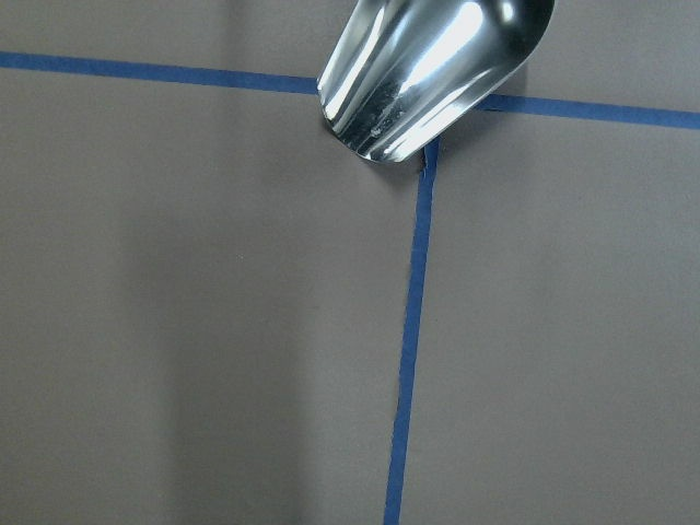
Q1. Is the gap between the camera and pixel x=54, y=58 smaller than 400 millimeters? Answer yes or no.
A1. yes

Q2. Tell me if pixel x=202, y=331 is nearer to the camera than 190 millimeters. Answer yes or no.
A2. no

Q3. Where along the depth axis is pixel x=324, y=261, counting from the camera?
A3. It's roughly 326 millimeters from the lens.

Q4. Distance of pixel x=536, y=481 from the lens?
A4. 334 millimeters or so.

